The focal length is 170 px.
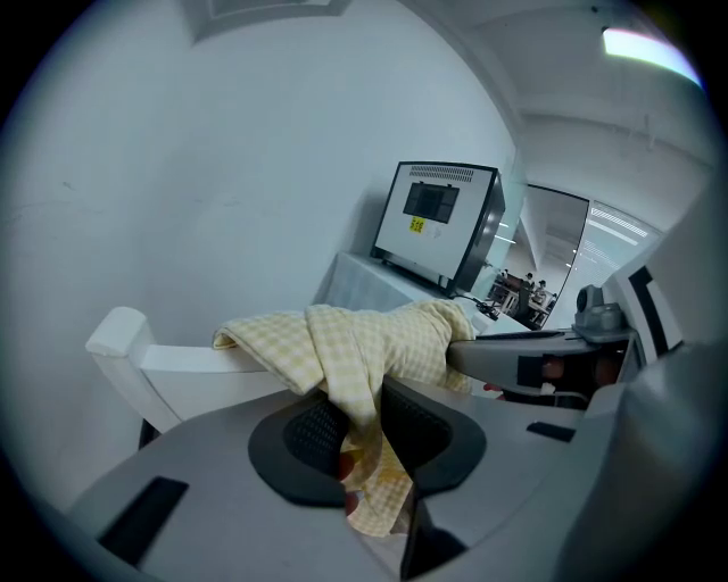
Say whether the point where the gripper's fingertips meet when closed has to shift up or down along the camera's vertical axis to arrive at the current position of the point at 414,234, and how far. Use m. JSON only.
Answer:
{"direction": "up", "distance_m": 0.282}

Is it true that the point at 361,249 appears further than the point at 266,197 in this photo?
Yes

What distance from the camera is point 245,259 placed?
66.3cm

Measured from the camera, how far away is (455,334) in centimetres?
13.8

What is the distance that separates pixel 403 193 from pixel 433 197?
0.14 meters

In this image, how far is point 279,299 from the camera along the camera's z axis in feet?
2.69

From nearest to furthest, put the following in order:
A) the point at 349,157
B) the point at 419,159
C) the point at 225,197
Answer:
1. the point at 225,197
2. the point at 349,157
3. the point at 419,159

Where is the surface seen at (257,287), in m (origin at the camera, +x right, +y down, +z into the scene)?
(-0.499, -0.030, 0.741)

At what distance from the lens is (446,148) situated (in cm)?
86.0

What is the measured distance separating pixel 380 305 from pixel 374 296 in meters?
0.04

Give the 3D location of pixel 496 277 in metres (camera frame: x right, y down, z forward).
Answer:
(1.832, -0.213, 2.012)

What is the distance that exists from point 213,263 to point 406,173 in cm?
91.0

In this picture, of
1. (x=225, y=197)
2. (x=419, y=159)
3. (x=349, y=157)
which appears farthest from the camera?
(x=419, y=159)

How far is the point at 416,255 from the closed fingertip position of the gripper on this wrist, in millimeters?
597

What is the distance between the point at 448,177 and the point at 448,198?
0.08 meters

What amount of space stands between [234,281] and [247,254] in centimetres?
14.1

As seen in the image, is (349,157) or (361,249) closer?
(349,157)

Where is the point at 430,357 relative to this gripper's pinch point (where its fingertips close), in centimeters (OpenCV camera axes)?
(4.2, -0.6, 0.8)

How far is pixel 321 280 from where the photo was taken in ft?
2.94

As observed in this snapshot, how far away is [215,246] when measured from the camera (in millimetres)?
574

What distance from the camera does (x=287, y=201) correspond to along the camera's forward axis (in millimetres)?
648

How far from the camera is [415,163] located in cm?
59.6

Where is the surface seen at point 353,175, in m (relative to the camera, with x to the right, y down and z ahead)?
(-0.046, -0.559, 0.720)

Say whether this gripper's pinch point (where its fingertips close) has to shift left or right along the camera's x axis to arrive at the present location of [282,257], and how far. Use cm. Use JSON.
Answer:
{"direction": "left", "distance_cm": 37.9}

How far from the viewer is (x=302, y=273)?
2.706ft

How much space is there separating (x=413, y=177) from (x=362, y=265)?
1.393 feet
